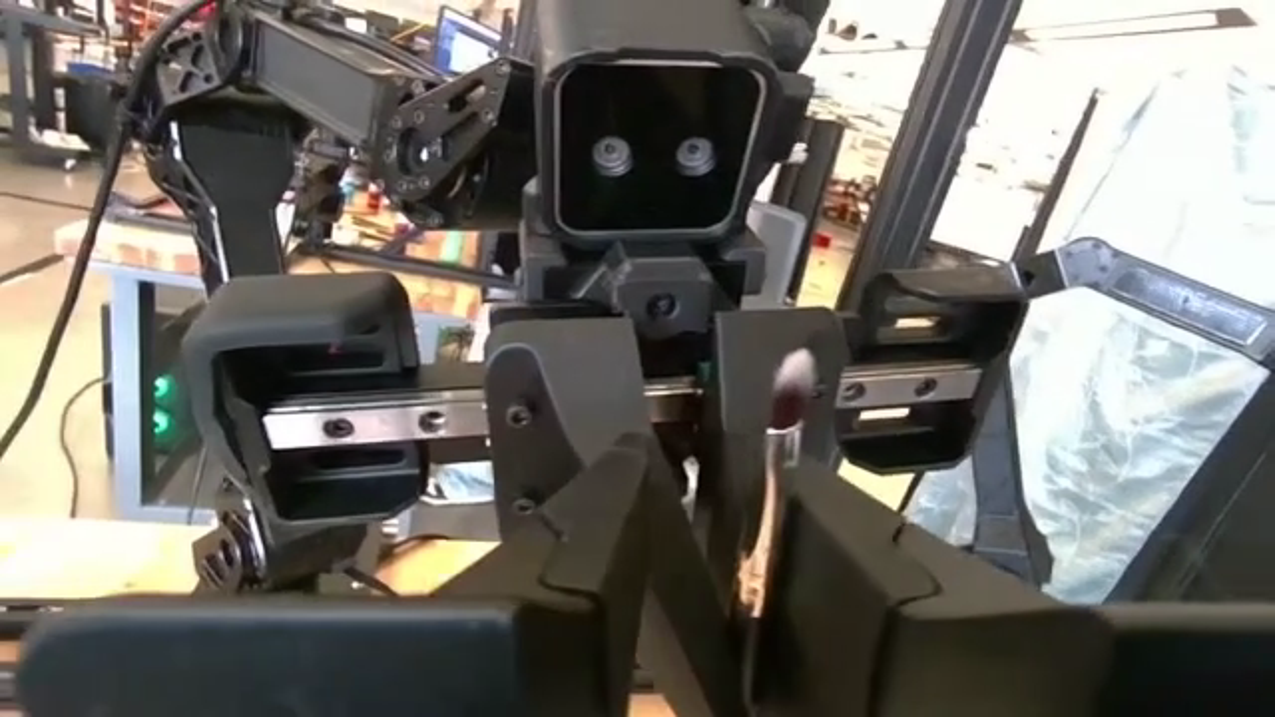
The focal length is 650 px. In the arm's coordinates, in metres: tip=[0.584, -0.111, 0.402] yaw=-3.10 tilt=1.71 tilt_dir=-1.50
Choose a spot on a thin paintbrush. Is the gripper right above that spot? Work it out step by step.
Thin paintbrush: pixel (771, 478)
Going straight down, the gripper lands at: (693, 505)
Gap right in the picture ≈ 0.005 m
Gap up in the picture ≈ -0.020 m, after correcting for the viewing angle (in raw pixels, the point is above the landing spot)
Picture right, in the arm's axes = (cos(yaw), sin(yaw)) = (cos(-3.10), sin(-3.10)) = (-0.999, -0.042)
Picture up, in the arm's axes = (-sin(yaw), cos(yaw)) = (0.042, -0.999)
Move = gap right * picture right + gap up * picture up = 0.005 * (-0.999, -0.042) + (-0.020) * (0.042, -0.999) = (-0.006, 0.020) m
Goal = tip + move = (0.584, -0.111) + (-0.006, 0.020) = (0.578, -0.091) m
Distance to move = sqrt((-0.006)^2 + 0.020^2) = 0.021 m
Lined up (within 0.02 m)? 0.021 >= 0.02, so no
